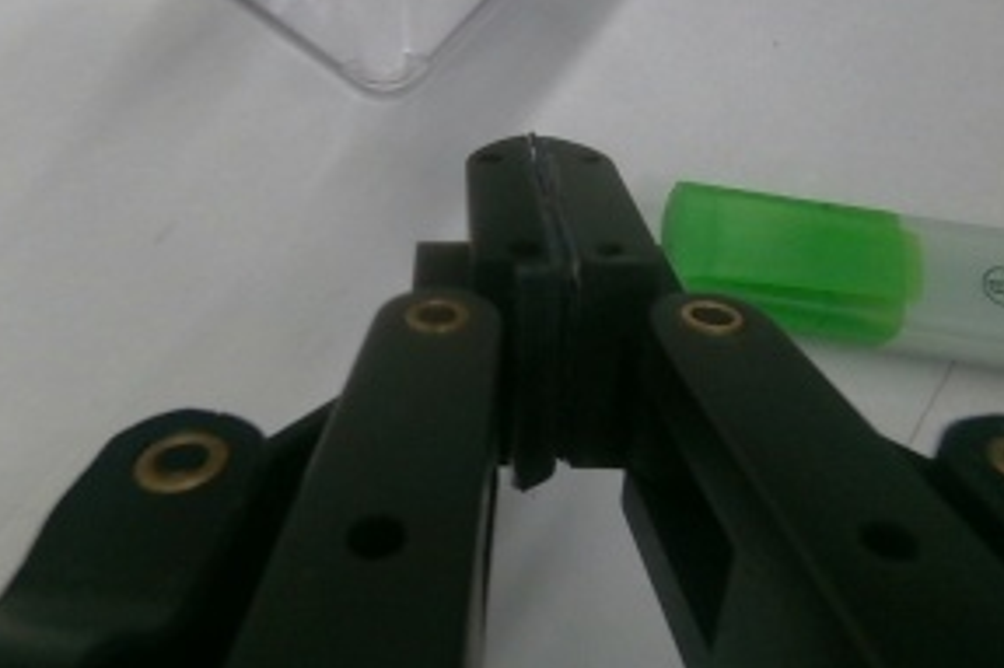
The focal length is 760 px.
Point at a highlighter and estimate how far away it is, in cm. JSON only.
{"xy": [1002, 299], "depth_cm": 12.8}
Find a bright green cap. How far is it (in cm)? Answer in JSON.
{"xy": [816, 260], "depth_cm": 12.7}
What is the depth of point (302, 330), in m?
0.135
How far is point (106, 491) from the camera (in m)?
0.060
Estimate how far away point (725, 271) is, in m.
0.127
